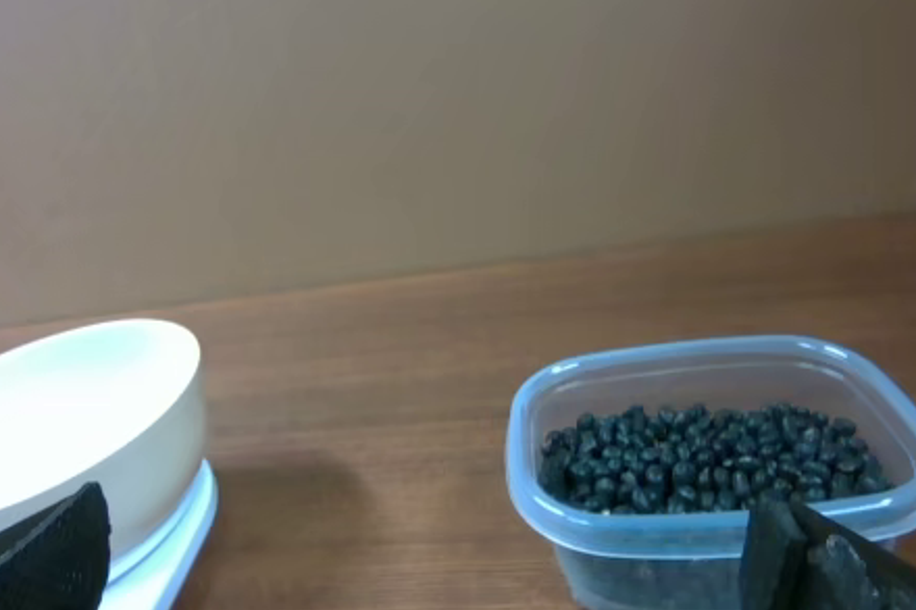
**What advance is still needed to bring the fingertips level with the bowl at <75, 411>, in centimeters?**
26.4

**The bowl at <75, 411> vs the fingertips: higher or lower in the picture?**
Higher.

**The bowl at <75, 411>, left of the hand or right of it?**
left

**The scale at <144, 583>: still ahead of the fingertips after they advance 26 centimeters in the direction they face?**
No.

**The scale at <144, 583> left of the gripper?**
Yes.

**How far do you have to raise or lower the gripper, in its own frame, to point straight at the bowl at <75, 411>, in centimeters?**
down: 16.8

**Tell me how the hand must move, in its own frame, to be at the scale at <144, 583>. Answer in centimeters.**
left: 14.0, down: 19.2, forward: 15.9

